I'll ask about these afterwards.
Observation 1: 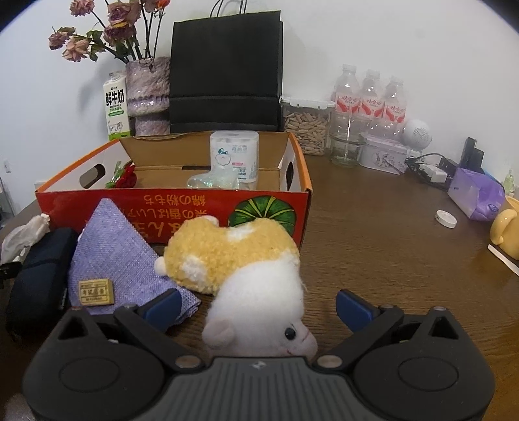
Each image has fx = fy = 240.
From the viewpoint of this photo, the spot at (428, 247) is 25.6 cm away.
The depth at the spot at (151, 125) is 52.4 cm.
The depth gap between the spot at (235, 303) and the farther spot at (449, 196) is 27.3 cm.
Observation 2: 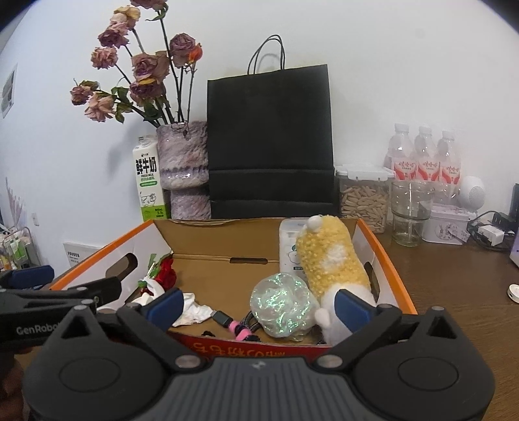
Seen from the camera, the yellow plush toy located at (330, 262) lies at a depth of 20.5 cm.
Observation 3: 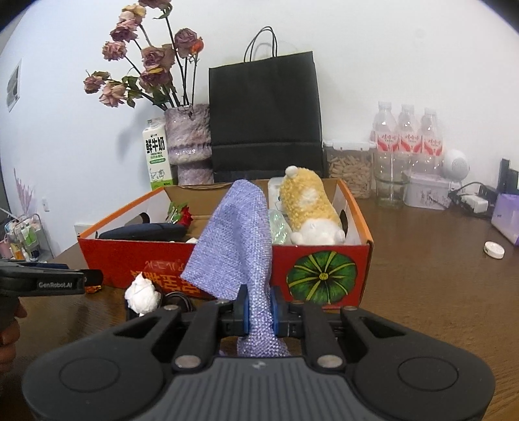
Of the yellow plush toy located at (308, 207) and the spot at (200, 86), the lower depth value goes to the yellow plush toy located at (308, 207).
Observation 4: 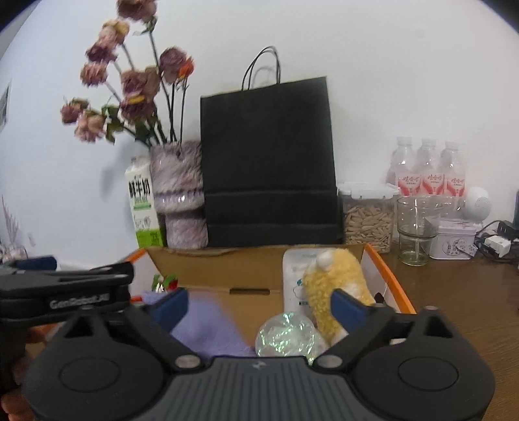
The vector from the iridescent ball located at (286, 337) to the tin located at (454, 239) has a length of 39.1 cm.
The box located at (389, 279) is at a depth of 21.0 cm.
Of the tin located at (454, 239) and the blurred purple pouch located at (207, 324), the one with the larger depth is the tin.
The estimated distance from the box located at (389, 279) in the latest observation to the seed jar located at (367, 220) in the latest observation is 22.1 cm.
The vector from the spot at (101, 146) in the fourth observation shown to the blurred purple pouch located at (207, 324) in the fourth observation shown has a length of 72.4 cm.
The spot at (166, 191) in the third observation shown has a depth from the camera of 44.5 cm.
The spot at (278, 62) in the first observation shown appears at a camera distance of 39.7 cm.
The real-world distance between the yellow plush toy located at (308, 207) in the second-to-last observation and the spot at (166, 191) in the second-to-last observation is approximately 30.4 cm.
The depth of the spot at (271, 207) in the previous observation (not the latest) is 33.9 cm.
